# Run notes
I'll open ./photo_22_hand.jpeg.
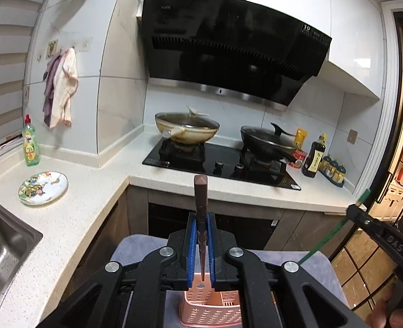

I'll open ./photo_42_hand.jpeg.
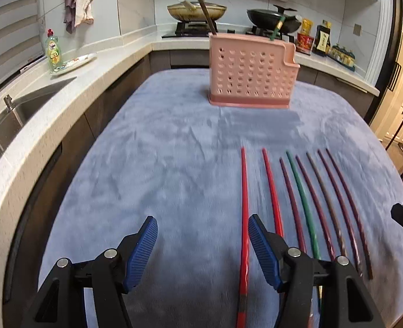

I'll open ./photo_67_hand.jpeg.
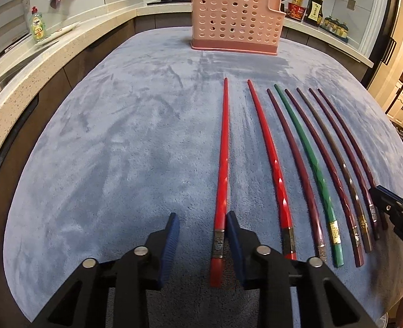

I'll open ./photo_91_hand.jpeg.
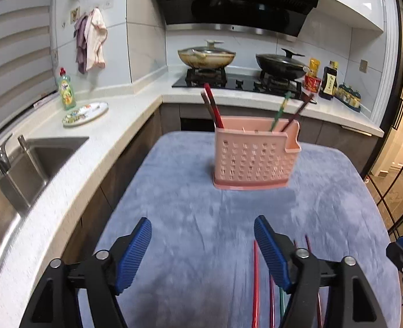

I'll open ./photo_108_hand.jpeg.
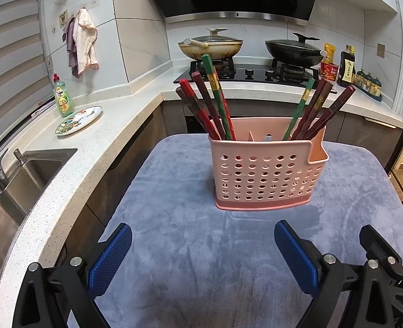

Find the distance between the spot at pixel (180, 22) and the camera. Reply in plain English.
The camera is 88.4 centimetres from the spot at pixel (180, 22).
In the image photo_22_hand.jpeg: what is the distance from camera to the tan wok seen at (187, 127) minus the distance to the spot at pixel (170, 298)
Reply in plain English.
The gap is 42.0 centimetres.
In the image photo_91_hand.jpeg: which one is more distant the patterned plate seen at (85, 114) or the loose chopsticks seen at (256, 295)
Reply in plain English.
The farther one is the patterned plate.
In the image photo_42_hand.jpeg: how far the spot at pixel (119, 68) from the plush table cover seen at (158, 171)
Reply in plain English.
Just about 37.3 centimetres.
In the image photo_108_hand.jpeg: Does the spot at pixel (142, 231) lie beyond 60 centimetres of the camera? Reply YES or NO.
NO
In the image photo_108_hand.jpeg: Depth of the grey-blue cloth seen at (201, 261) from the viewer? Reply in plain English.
About 23.7 centimetres from the camera.
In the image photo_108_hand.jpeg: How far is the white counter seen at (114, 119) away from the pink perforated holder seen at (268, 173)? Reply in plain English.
Around 47.7 centimetres.
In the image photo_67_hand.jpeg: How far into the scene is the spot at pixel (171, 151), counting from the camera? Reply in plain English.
Its depth is about 15.4 centimetres.
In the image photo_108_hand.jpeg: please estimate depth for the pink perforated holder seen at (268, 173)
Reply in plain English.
About 23.9 centimetres.
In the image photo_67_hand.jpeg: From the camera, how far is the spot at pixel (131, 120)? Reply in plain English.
17.6 centimetres.
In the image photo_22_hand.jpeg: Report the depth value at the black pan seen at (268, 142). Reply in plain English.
Approximately 77.2 centimetres.
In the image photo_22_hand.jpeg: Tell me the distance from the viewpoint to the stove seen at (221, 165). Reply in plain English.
77.7 centimetres.
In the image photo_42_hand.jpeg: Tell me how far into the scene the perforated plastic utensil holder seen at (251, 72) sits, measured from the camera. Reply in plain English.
That's 29.5 centimetres.
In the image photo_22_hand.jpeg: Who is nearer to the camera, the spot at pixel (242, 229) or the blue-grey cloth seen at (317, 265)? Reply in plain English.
The closer one is the blue-grey cloth seen at (317, 265).
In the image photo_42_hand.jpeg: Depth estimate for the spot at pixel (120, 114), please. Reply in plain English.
33.8 centimetres, roughly.
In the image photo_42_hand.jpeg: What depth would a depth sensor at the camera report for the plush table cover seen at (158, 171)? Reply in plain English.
I'd say 23.5 centimetres.
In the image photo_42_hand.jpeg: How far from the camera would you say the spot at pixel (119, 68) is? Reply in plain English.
Maybe 41.2 centimetres.
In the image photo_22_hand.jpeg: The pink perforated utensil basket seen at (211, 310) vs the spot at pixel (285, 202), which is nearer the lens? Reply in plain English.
The pink perforated utensil basket seen at (211, 310), by the look of it.
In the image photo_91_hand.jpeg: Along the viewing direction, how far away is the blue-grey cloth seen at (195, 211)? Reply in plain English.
That's 34.5 centimetres.
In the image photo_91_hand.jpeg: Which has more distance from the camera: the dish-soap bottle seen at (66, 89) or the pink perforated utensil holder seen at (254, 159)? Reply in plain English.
The farther one is the dish-soap bottle.
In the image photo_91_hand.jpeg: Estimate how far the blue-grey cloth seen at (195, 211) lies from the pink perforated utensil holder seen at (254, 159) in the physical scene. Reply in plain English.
15.6 centimetres
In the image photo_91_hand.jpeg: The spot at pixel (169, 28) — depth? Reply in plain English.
Roughly 94.0 centimetres.
